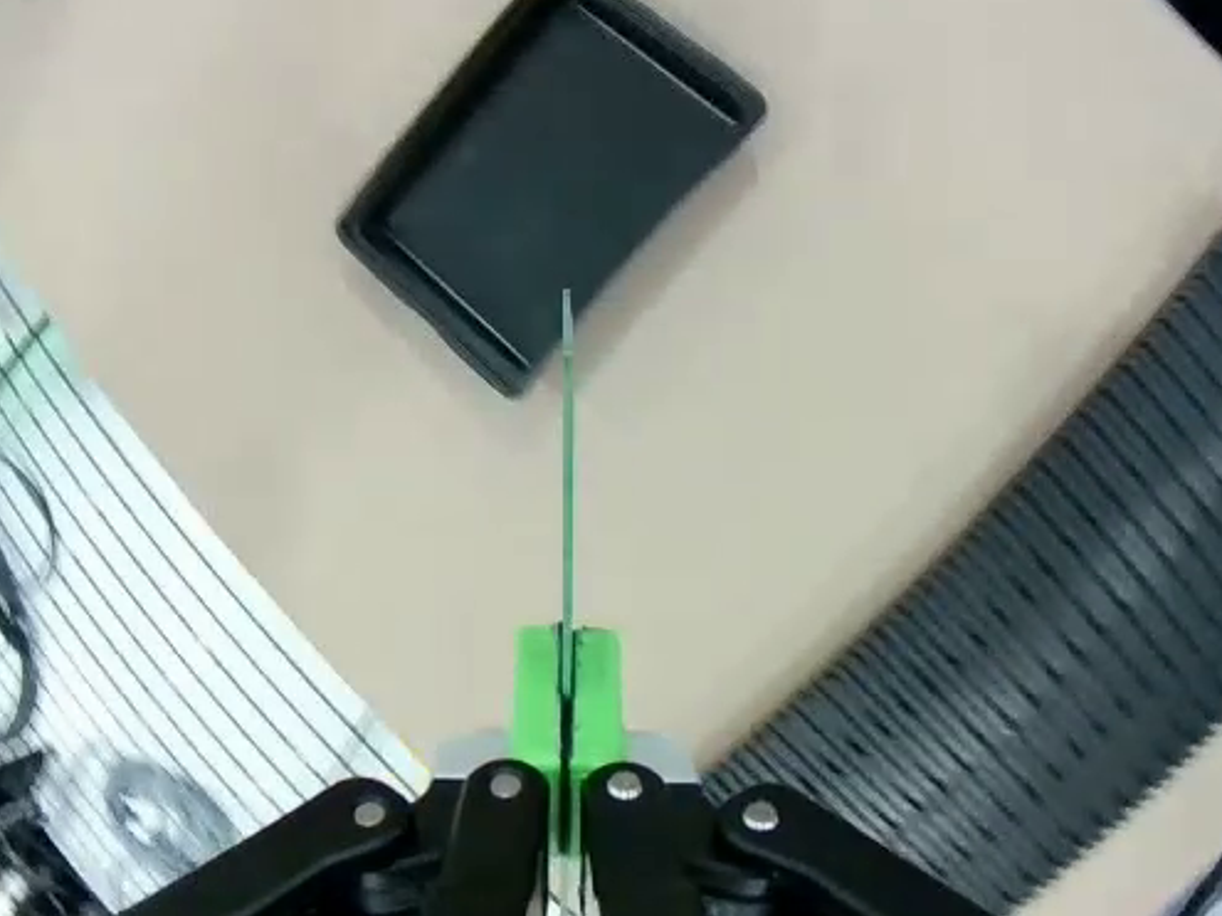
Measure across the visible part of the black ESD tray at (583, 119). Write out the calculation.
Real span ≈ 19.0 cm
Edges: (418, 309), (667, 25)
Span in pixels = √((667 - 418)² + (309 - 25)²) = 378 px
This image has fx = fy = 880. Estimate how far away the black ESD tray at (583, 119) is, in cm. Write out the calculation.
Depth = focal length · real span / span in pixels = 880 · 19.0 / 378 = 44.2 cm
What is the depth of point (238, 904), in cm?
8.1
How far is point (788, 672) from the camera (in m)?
0.432
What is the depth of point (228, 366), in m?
0.510
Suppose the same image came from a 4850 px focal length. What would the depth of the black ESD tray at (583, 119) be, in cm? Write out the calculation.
Depth = focal length · real span / span in pixels = 4850 · 19.0 / 378 = 243.8 cm
